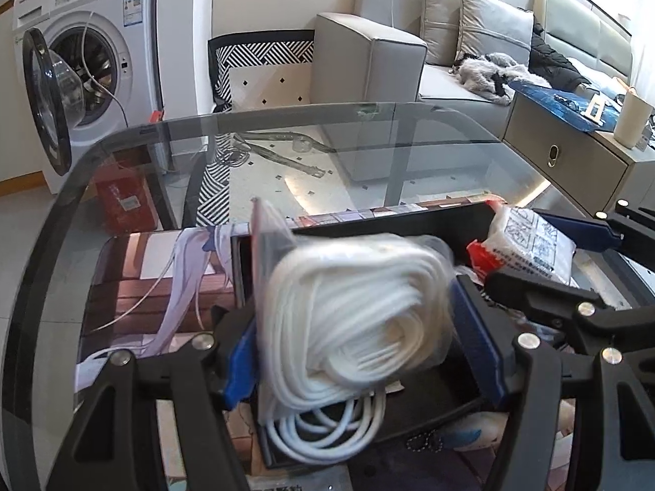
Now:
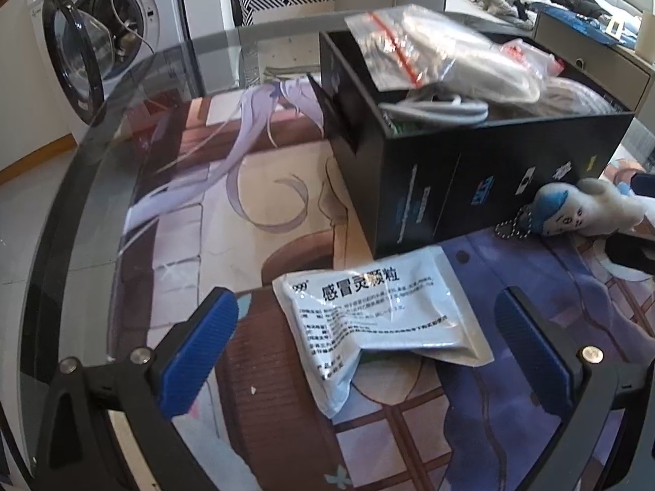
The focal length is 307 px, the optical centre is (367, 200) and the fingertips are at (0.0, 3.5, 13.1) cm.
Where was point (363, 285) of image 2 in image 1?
out of view
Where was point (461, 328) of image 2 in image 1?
out of view
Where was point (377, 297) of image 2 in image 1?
out of view
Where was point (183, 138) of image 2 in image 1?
[119, 291]
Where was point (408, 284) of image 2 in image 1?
out of view
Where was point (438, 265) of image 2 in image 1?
[341, 484]
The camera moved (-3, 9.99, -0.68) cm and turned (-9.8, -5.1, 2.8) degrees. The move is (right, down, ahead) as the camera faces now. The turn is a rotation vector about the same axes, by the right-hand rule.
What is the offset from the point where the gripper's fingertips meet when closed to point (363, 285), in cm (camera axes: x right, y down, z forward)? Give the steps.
In image 1: out of view, so can't triangulate
Depth by eye ≈ 13.2 cm
Right of the camera = (x - centre x) * depth / focal length = (363 - 367) * 13.2 / 307 = -0.2 cm
Down from the camera = (y - centre y) * depth / focal length = (285 - 200) * 13.2 / 307 = 3.7 cm
From the fingertips = (right, down, depth) - fingertips = (-0.2, 3.7, 13.2) - (0.0, 3.5, 13.1) = (-0.2, 0.2, 0.1) cm
Between the fingers? yes
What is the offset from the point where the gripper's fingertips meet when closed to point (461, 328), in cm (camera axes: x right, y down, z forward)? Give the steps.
In image 1: out of view, so can't triangulate
Depth by eye ≈ 11.2 cm
Right of the camera ≈ 3.8 cm
Down from the camera ≈ 5.2 cm
From the fingertips = (right, down, depth) - fingertips = (3.8, 5.2, 11.2) - (0.0, 3.5, 13.1) = (3.8, 1.7, -1.9) cm
Between the fingers? maybe
